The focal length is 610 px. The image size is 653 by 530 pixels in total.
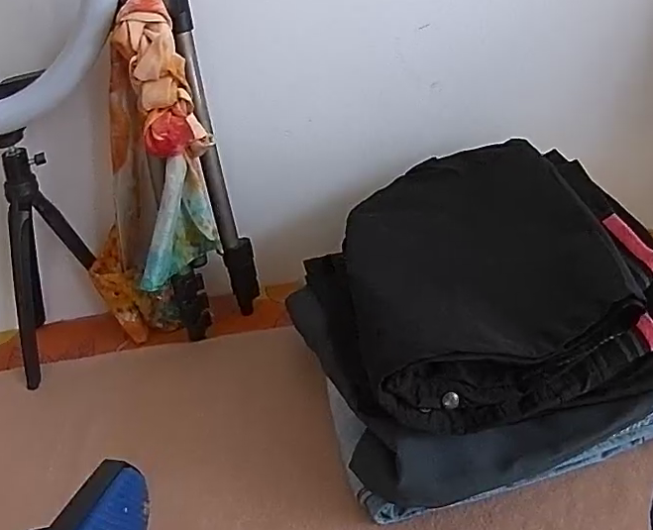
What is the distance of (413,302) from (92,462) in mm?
270

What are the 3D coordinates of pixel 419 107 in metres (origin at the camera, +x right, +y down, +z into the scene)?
(0.084, -0.146, 0.548)

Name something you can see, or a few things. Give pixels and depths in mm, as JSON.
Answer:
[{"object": "folded tripod", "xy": [204, 167], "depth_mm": 502}, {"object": "colourful scarf", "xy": [155, 148], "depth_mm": 429}]

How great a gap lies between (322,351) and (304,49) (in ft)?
0.884

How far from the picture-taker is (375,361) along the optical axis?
1.046 ft

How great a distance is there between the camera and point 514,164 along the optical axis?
0.474m

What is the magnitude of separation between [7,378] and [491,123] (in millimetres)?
524

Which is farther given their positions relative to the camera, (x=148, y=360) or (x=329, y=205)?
(x=329, y=205)

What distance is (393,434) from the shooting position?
1.051 feet

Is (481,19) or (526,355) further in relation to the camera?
(481,19)

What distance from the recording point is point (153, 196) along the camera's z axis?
20.67 inches

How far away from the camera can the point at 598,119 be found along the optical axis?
0.565 m

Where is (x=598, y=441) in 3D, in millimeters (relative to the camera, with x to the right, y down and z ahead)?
(160, 104, 327)

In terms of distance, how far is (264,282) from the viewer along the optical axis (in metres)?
0.614

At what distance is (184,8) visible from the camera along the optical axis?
17.25 inches

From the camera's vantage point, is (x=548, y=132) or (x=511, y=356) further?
(x=548, y=132)

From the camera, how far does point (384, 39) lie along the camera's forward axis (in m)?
0.516

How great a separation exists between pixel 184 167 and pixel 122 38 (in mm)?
110
